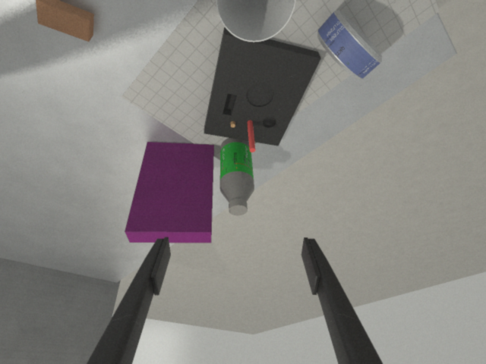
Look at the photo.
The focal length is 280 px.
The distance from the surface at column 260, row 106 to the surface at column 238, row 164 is 10 centimetres.
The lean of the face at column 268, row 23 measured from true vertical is 4 degrees.
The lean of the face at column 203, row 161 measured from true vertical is 0 degrees.
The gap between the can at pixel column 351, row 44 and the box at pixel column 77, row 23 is 28 centimetres.
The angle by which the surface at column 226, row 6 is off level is 84 degrees.
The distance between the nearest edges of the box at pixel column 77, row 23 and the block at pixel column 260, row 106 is 16 centimetres.
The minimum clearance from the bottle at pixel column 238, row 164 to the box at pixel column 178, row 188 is 1 centimetre.
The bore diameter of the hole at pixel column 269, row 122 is 2 centimetres.
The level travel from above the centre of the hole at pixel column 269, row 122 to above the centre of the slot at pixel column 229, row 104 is 7 centimetres.
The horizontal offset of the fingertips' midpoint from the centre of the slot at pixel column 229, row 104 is 14 centimetres.
